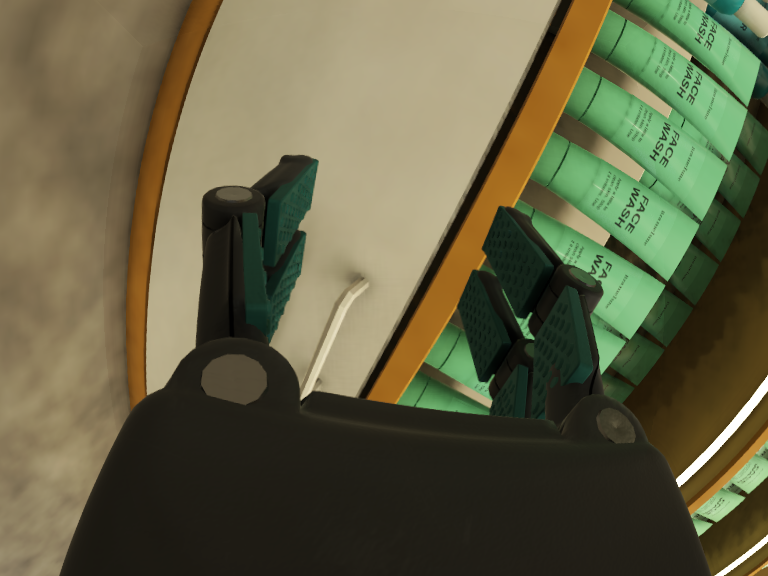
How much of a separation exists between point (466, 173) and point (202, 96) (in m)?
0.246

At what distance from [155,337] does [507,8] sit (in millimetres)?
493

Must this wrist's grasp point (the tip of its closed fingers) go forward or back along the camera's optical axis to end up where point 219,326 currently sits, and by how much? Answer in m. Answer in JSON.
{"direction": "back", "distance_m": 0.077}

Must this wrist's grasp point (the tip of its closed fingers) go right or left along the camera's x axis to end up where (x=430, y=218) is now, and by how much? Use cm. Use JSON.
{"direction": "right", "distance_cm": 2.8}

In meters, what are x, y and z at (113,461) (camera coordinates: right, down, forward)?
(-0.026, 0.017, 0.025)

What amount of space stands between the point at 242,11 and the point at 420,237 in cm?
25.6

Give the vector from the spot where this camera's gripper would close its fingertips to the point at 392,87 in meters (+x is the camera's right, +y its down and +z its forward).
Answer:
(0.002, -0.127, 0.092)

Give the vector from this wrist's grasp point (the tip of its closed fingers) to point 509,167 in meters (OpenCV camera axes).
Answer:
(0.076, -0.066, 0.082)

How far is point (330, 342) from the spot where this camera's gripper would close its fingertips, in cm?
14.0

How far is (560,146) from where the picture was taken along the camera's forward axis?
0.791 feet

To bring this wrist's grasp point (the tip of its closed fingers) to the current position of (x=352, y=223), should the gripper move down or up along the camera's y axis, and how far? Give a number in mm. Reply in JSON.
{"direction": "up", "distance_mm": 36}

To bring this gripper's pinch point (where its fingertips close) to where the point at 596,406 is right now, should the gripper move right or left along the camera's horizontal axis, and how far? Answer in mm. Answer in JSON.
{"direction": "right", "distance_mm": 30}

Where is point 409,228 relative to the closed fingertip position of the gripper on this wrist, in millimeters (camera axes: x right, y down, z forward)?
(14, -30, 120)

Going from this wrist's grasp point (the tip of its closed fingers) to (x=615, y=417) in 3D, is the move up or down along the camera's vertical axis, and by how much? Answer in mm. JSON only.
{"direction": "down", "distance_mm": 32}

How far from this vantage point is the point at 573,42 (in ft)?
0.558

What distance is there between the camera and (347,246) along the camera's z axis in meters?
0.268

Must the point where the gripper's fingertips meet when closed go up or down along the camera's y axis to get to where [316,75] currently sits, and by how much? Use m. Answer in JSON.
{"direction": "up", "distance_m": 0.148}

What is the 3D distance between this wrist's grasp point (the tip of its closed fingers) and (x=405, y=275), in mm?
132

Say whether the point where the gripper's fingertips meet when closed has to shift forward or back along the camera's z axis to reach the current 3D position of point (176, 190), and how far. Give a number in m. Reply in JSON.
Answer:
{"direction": "forward", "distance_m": 0.176}

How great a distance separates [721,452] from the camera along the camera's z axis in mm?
248
